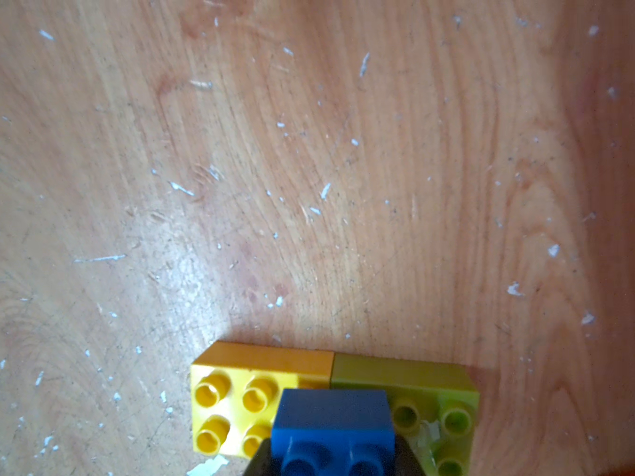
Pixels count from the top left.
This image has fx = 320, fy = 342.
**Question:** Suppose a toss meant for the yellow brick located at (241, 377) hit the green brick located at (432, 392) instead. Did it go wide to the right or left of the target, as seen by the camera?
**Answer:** Right.

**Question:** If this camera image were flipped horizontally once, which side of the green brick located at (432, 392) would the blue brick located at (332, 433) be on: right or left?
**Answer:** Right.

